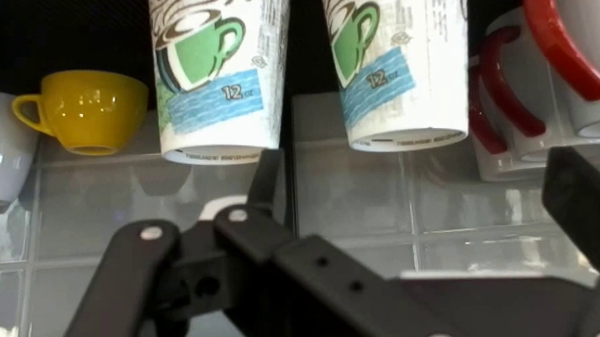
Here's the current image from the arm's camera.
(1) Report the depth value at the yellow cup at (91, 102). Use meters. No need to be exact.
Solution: ~0.43 meters
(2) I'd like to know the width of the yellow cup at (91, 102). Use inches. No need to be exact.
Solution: ~3 inches
